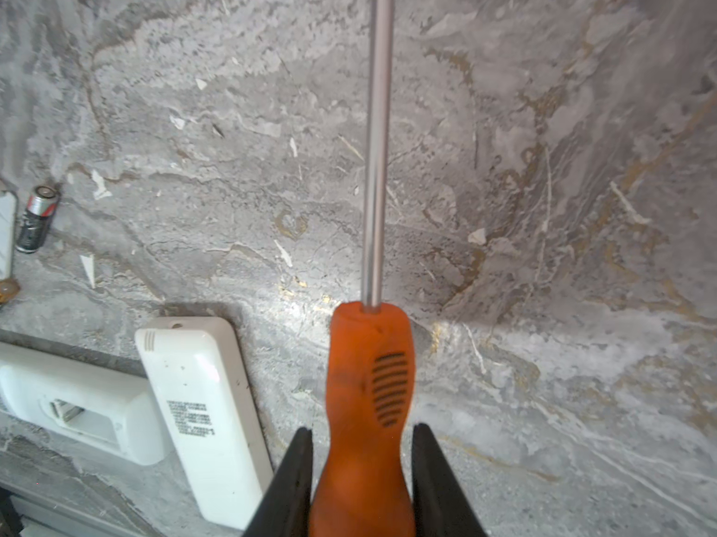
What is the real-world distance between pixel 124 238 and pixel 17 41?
9.3 cm

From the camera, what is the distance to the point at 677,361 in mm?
108

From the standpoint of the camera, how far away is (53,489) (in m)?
0.277

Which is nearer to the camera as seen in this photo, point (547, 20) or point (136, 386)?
point (547, 20)

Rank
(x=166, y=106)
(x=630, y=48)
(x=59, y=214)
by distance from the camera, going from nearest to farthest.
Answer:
(x=630, y=48) → (x=166, y=106) → (x=59, y=214)

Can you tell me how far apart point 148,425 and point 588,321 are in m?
0.225

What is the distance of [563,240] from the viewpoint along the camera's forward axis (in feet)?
0.346

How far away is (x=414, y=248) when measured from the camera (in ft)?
0.395

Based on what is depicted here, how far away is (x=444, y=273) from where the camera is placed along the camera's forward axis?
12.0 cm

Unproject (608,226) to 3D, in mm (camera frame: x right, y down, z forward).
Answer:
(81, -13, 101)

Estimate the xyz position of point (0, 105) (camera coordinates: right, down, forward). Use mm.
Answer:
(-182, -78, 156)

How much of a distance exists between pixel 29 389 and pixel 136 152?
0.172 metres

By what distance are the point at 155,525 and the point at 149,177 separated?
26.0 centimetres

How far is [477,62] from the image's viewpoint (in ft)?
0.318

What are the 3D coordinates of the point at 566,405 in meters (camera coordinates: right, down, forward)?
(0.082, 0.051, 0.123)

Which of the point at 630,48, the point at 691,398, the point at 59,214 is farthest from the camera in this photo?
the point at 59,214

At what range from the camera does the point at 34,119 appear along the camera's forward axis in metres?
0.153

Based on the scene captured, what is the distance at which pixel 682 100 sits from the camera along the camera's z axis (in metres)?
0.087

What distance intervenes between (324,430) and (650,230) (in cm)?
15.8

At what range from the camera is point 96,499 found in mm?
260

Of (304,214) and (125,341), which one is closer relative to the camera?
(304,214)

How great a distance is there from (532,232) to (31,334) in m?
0.307

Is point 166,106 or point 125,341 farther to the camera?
point 125,341
